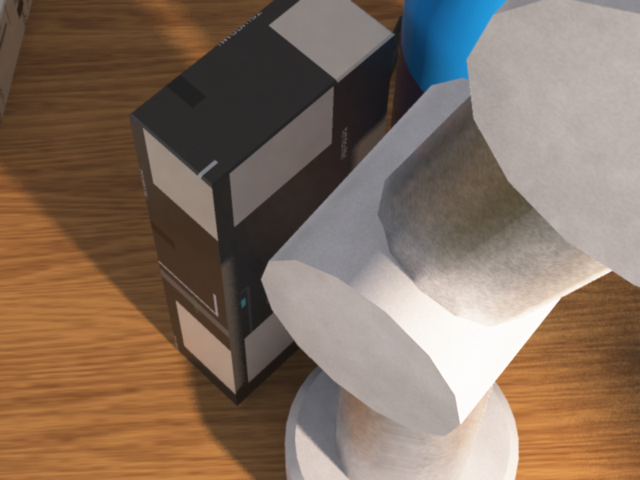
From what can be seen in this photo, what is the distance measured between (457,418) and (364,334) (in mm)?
34

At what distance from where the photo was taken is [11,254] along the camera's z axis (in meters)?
0.598

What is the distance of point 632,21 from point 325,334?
0.647 feet

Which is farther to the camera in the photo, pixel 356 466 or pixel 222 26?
pixel 222 26

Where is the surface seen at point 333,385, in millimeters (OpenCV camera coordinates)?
(5, 58, 532)

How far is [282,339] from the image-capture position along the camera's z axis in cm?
55.1

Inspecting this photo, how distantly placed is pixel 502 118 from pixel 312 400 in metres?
0.303

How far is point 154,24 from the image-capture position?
0.660m

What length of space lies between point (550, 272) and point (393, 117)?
21.7cm

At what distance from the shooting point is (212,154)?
40.9 cm

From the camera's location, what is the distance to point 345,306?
1.166 feet

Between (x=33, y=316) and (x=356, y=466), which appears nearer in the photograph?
(x=356, y=466)

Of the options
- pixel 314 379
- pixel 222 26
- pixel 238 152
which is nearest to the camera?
pixel 238 152

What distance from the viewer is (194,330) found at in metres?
0.532

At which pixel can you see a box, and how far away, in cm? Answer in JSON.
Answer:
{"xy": [254, 170], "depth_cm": 41.9}

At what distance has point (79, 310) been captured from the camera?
585 millimetres

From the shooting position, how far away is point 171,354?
0.576 metres

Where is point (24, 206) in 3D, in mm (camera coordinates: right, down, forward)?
(-135, -15, 610)
